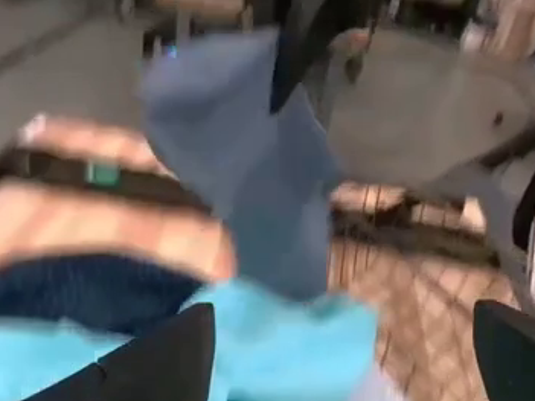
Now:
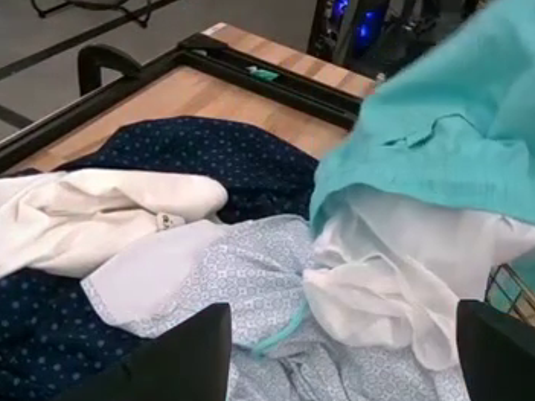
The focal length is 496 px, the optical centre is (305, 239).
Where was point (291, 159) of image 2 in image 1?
[159, 279]
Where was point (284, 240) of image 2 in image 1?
hidden
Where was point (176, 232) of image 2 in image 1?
out of view
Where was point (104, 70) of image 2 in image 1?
out of view
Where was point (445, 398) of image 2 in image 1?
out of view
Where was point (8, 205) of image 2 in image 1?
out of view
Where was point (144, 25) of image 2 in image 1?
out of view
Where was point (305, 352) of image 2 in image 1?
out of view
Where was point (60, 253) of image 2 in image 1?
out of view
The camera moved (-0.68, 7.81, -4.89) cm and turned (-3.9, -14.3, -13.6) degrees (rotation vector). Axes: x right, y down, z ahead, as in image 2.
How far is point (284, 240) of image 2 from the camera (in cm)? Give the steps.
Match in image 1: hidden, so can't triangulate
Depth by eye: about 44.8 cm
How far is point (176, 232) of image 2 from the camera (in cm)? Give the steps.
Match in image 1: out of view, so can't triangulate
Depth by eye: about 44.1 cm
